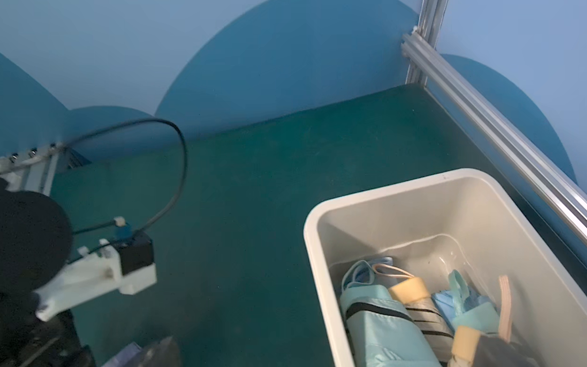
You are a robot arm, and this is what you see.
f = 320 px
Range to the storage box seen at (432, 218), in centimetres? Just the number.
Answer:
36.0
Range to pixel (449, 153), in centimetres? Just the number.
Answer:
56.0
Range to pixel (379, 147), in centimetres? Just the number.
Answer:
58.4
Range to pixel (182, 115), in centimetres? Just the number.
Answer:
60.1
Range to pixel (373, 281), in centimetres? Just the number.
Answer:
35.7
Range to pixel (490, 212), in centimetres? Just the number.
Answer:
33.2
